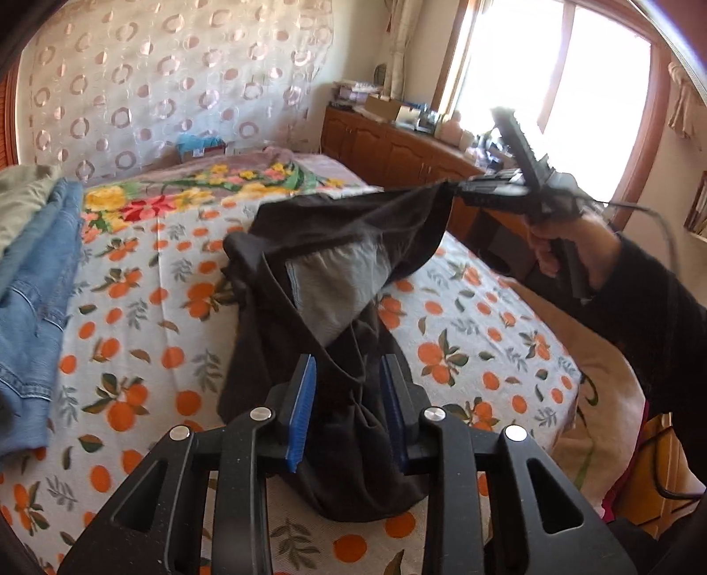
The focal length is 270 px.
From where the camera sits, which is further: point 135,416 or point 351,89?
point 351,89

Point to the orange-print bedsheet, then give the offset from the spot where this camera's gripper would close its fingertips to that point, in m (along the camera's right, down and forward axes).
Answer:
(464, 335), offset (0.118, 0.005, 0.124)

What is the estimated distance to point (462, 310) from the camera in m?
0.28

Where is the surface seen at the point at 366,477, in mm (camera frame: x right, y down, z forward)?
(12, 110, 140)

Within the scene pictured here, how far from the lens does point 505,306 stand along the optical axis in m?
0.31

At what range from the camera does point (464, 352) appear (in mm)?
238

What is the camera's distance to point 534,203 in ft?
0.61

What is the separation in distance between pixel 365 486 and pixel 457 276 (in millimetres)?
270

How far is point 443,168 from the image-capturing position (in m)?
1.30

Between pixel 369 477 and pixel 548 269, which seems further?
pixel 548 269

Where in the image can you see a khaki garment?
[20, 195]

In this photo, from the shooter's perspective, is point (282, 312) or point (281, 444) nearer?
point (281, 444)

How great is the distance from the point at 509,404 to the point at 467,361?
60mm

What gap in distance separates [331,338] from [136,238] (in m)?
0.27

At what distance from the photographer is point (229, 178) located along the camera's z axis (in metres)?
0.96

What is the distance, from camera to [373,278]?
0.23 m

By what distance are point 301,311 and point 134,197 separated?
3.306 ft

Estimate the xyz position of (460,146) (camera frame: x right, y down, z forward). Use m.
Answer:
(0.703, -0.932, 1.405)

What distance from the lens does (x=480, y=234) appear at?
1334 mm
